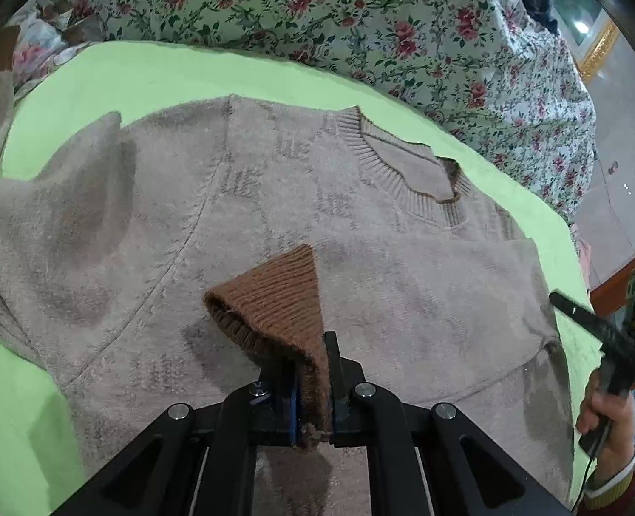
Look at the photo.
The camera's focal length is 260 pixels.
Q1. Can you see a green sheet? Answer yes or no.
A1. Yes.

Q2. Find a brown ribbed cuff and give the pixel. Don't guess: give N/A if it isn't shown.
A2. (x=273, y=299)

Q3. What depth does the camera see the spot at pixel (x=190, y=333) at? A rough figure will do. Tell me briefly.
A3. The z-distance from the camera to the spot at pixel (x=190, y=333) is 0.10m.

